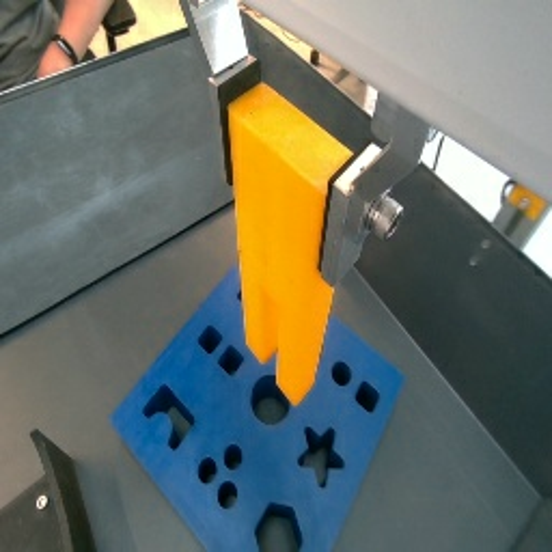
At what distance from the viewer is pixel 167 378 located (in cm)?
36.8

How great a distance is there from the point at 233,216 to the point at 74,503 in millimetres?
353

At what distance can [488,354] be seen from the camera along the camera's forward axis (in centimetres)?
37.9

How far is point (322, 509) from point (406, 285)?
24.2 cm

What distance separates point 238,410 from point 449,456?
0.816ft

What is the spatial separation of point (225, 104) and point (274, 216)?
41mm

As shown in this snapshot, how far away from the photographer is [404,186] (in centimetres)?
41.4

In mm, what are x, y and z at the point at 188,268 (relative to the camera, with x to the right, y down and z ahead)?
(-120, -8, 499)

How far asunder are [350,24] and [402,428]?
0.397 metres

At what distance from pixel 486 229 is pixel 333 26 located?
34.9cm

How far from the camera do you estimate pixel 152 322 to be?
1.495 ft

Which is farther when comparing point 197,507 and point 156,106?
point 156,106

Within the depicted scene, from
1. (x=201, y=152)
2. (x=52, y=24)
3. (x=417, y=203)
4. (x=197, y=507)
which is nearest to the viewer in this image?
(x=197, y=507)

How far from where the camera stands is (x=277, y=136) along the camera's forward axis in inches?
5.20

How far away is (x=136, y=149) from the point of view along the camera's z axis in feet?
1.625

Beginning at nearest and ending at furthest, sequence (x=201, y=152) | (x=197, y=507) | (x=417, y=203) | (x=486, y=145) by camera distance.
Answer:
(x=486, y=145), (x=197, y=507), (x=417, y=203), (x=201, y=152)

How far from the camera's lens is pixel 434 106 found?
68 mm

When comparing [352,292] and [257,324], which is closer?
[257,324]

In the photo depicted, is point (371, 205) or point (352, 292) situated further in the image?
point (352, 292)

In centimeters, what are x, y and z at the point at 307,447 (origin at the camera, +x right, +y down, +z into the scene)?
(3.8, 13.0, 33.9)

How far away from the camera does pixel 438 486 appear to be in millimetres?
371

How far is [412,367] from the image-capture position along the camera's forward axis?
43.6 centimetres

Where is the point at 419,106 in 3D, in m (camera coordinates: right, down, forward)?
(0.032, -0.027, 0.071)
